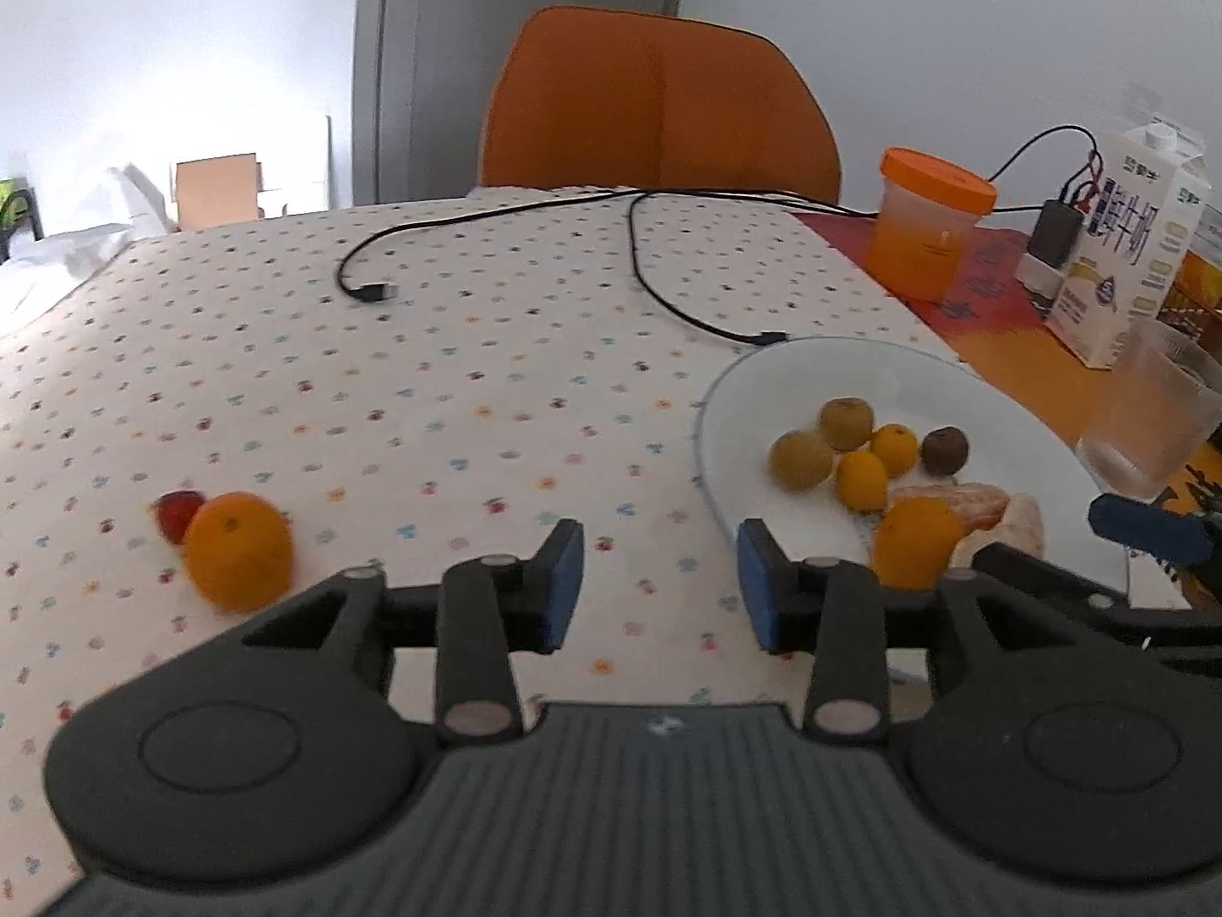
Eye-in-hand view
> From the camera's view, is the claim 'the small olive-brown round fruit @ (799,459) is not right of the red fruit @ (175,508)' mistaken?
yes
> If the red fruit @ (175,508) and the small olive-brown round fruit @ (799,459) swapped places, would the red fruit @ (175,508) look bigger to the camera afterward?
no
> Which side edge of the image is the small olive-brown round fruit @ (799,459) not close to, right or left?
left
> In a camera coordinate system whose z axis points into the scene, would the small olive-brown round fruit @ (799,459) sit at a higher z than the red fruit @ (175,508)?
yes
